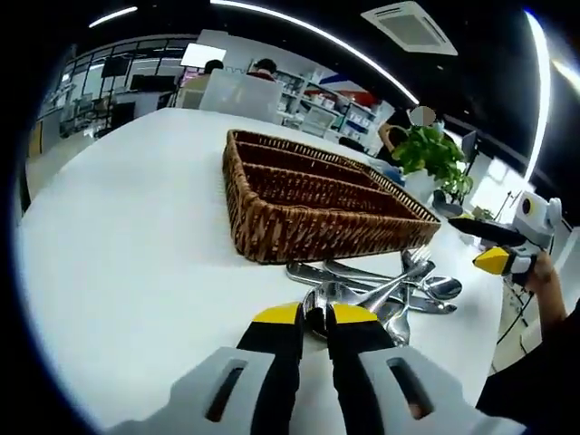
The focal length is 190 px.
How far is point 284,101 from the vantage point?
4468 mm

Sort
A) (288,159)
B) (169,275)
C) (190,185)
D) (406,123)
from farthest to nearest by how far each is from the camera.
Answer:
(406,123) → (288,159) → (190,185) → (169,275)

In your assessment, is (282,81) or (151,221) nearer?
(151,221)

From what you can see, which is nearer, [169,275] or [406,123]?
[169,275]

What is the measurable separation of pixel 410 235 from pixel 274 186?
0.645 ft

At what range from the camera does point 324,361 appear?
9.7cm

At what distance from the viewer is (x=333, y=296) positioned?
0.445 ft

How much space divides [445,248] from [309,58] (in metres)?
5.55

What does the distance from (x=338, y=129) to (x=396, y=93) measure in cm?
267.7

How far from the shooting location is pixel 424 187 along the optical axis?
68.2cm

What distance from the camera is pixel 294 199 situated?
0.777 ft

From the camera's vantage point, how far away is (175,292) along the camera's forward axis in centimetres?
9.6

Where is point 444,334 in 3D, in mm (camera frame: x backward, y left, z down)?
(-140, -147, 119)

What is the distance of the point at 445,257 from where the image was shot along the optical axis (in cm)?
31.3

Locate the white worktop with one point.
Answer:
[136,254]

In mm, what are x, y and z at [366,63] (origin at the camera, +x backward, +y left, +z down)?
(-3194, -1408, -3744)

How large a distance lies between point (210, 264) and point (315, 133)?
2.88m

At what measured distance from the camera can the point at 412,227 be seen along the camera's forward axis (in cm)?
23.6

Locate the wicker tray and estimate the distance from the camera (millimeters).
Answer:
(272, 231), 137 millimeters
